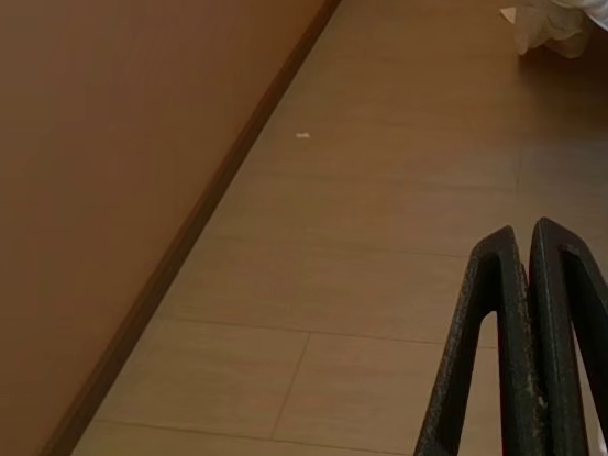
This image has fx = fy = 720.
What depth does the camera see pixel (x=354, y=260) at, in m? 1.26
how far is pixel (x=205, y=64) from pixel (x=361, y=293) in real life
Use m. 0.52
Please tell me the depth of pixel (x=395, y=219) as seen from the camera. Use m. 1.34
